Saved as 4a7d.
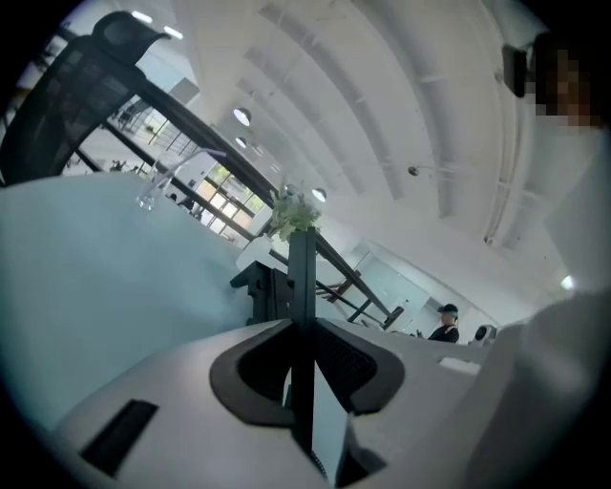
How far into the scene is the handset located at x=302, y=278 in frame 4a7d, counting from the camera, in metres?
~0.11 m.
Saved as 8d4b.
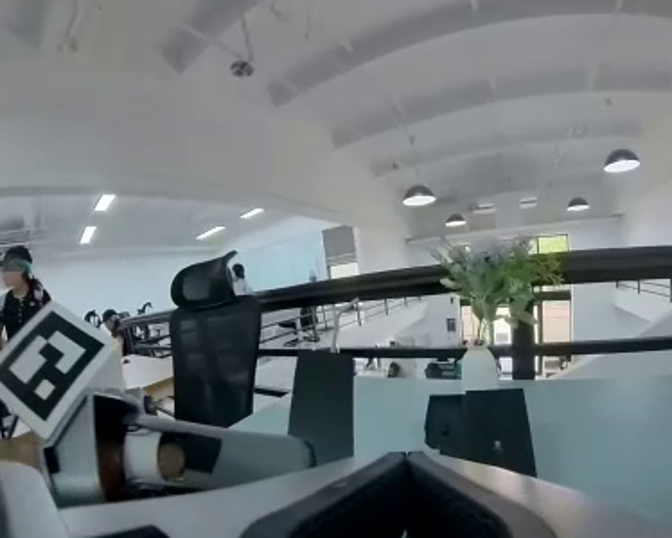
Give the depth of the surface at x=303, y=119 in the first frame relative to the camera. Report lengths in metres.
~3.37 m.
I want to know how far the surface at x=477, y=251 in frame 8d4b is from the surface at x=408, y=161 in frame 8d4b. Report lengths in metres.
~5.49 m.
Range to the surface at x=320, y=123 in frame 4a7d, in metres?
~3.22 m.
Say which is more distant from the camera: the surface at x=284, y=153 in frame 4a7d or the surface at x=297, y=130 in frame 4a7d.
The surface at x=284, y=153 in frame 4a7d.
